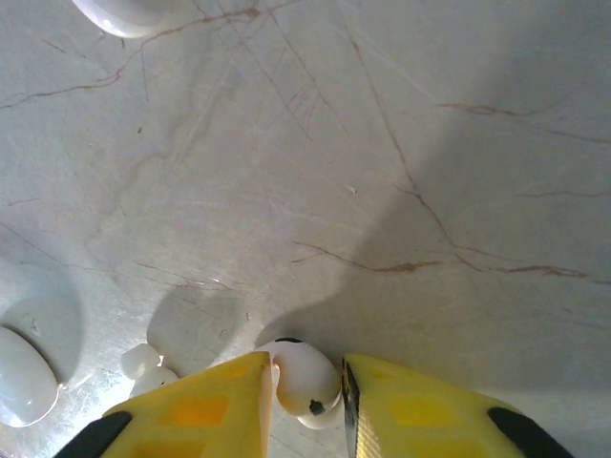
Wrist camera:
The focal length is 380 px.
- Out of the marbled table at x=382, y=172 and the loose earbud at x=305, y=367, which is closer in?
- the marbled table
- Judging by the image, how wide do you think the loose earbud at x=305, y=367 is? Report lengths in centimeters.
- 1.6 cm
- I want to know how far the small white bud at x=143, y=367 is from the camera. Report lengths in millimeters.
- 120 mm
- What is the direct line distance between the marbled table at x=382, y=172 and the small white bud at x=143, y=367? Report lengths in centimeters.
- 10.0 cm
